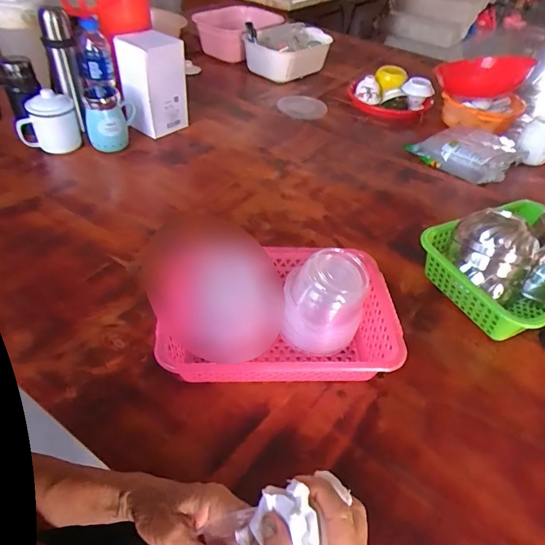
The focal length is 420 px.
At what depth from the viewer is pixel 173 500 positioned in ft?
1.079

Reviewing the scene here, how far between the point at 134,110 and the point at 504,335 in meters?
0.856

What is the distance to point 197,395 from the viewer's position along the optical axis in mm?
539

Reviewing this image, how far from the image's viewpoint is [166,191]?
34.20 inches

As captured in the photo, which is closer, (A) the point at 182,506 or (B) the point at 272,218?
(A) the point at 182,506

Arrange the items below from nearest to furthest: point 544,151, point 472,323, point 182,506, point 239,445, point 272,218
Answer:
point 182,506 < point 239,445 < point 472,323 < point 272,218 < point 544,151

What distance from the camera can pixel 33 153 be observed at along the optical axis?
3.034ft

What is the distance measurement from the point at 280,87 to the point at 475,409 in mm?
1148

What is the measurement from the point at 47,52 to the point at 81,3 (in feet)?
0.506

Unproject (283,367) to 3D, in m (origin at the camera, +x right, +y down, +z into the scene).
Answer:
(0.013, 0.112, 0.491)

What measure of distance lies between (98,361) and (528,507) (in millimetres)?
551

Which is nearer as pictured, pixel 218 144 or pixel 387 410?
pixel 387 410

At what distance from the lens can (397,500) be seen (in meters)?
0.464

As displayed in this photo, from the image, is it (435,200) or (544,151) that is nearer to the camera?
(435,200)

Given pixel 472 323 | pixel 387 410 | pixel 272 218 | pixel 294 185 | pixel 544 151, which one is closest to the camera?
pixel 387 410

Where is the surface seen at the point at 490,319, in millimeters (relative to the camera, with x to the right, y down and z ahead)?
(316, 69, 609)

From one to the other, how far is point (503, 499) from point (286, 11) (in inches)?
106.87

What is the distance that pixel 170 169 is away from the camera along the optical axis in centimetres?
93.9

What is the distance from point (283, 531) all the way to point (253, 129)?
1.046m

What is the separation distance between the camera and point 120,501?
346 millimetres

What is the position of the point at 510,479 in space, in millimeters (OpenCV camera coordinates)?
(282, 246, 495)

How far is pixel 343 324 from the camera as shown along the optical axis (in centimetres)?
57.5

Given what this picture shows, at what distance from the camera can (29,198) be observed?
813mm
